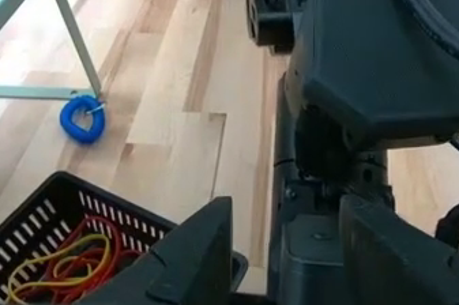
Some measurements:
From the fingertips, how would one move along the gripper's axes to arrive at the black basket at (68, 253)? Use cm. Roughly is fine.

I'd say 14 centimeters left, 13 centimeters down and 17 centimeters forward.

